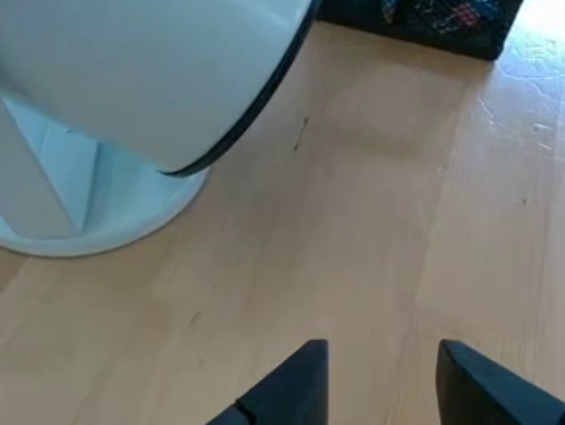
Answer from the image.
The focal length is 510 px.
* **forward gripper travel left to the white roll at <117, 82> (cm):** 4.2
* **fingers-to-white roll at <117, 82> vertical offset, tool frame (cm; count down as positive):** -5.8
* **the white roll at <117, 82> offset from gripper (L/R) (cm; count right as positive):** -6.3
